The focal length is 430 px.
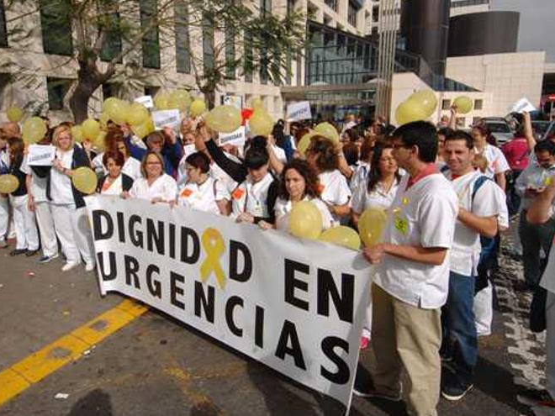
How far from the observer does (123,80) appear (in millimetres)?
16249

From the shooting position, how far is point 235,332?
3332 millimetres

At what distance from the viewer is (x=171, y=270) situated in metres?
3.75

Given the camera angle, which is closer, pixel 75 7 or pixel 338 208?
pixel 338 208

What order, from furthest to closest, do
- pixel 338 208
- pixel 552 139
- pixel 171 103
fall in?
pixel 171 103 > pixel 552 139 > pixel 338 208

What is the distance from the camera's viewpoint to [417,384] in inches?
96.0

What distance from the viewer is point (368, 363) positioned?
3.37 m

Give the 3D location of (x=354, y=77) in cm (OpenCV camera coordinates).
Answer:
(664, -1131, 3751)

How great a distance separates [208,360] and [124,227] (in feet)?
5.16

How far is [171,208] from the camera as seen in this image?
366cm

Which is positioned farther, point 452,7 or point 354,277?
point 452,7

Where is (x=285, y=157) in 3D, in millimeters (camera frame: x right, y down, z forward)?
(112, -736, 6255)

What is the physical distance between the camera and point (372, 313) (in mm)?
2784

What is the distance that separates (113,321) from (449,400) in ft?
9.53

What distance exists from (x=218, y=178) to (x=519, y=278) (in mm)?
3747

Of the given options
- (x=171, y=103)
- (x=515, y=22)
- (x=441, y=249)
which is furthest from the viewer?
(x=515, y=22)

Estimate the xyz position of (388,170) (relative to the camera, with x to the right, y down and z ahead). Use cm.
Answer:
(92, -31, 360)

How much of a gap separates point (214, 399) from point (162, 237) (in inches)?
58.3

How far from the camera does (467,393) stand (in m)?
3.02

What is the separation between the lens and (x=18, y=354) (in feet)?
11.2

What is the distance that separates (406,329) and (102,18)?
8.89 metres

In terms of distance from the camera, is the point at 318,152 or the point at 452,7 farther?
the point at 452,7

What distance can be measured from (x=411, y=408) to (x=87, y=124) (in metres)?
5.46
